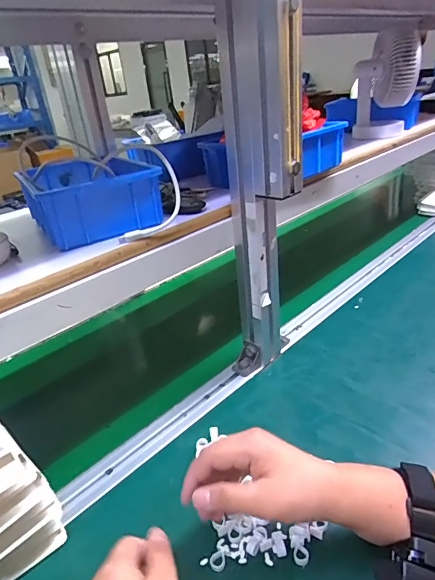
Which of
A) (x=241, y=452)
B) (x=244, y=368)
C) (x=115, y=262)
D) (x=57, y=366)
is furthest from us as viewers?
(x=57, y=366)

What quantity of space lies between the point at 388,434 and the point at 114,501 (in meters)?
0.306

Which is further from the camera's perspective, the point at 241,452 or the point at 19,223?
the point at 19,223

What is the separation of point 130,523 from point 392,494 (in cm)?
24.7

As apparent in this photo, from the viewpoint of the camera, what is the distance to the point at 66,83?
678 millimetres

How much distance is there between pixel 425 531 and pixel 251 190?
36.3cm

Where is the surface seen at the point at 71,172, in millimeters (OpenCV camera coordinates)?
(-206, -165, 583)

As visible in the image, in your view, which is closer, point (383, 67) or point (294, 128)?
point (294, 128)

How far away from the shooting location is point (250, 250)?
1.727 ft

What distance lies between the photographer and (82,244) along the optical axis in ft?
1.450

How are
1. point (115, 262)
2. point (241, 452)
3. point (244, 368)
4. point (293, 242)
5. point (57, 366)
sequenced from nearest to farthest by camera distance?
point (241, 452)
point (115, 262)
point (244, 368)
point (57, 366)
point (293, 242)

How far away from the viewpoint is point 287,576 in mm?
351

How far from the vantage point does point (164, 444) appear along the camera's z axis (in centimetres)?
49.2

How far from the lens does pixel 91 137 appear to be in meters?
0.710

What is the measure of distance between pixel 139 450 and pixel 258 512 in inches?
8.47

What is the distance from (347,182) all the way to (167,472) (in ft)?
1.781

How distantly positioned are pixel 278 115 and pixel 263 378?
1.115 ft

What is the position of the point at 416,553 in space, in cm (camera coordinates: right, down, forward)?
(14.3, 18.8, 29.8)

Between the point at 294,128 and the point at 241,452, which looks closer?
the point at 241,452

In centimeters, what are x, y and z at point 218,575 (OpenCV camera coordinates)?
(0.1, 24.3, 35.7)

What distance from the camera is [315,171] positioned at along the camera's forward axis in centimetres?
60.0

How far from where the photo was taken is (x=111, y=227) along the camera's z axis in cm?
45.4

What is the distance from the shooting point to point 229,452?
337 mm
